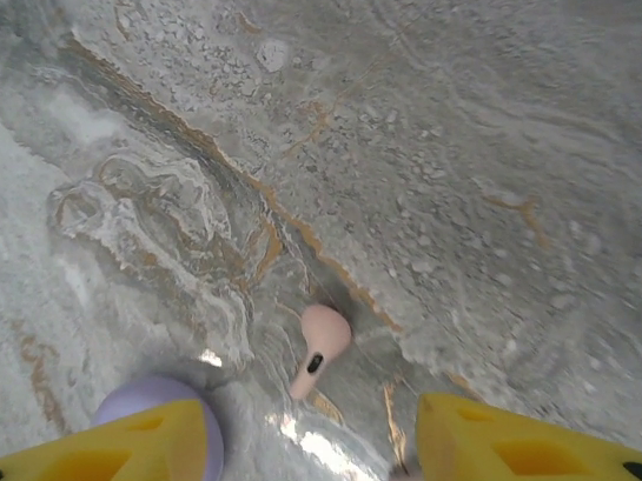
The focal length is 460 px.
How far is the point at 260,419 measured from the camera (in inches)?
6.14

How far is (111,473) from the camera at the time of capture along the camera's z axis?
7.0 cm

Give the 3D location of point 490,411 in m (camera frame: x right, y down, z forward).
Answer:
(0.030, 0.030, 0.082)

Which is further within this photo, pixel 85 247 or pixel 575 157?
pixel 85 247

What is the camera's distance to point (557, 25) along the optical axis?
12.5 cm

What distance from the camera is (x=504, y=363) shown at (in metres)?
0.132

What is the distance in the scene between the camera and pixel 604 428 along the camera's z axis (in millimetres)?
125

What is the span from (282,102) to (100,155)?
75 millimetres

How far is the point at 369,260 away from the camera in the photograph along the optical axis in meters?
0.143

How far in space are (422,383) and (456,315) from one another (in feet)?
0.077

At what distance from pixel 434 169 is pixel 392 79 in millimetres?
30

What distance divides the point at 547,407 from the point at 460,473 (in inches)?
2.90

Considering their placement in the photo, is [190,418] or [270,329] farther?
[270,329]

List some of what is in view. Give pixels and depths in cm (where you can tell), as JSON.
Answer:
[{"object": "lilac round disc", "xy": [151, 402]}, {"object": "pink stemmed earbud", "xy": [321, 342], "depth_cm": 13.5}]

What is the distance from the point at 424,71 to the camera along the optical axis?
0.444 feet

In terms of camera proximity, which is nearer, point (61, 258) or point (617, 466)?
point (617, 466)

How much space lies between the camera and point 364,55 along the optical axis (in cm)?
14.0

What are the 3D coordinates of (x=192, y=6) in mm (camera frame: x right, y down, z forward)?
(-44, -81, 157)
